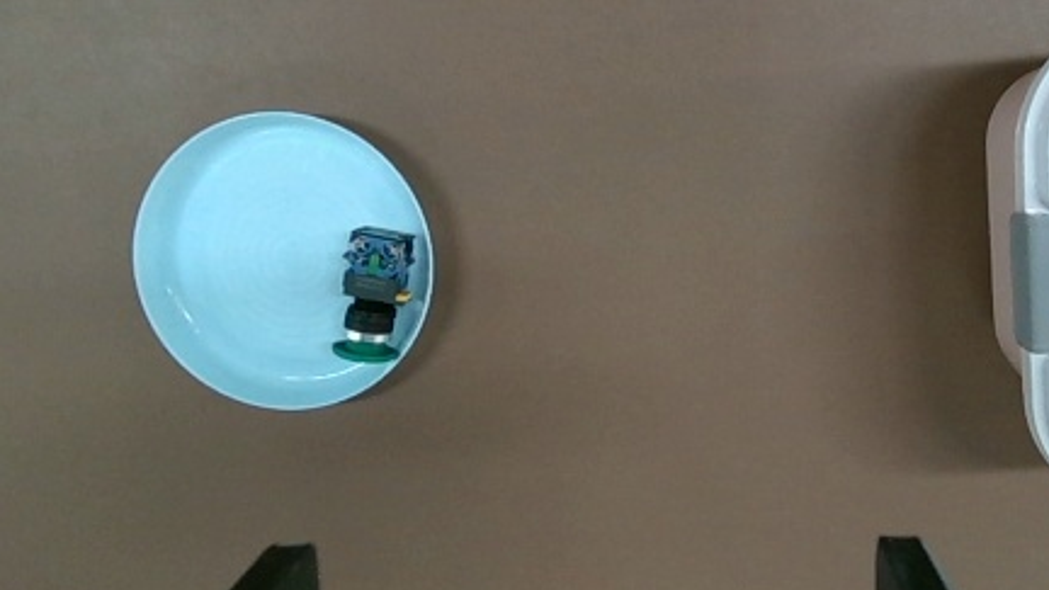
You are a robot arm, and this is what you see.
Side to side, the width of the light blue plate is about 18.5 cm.
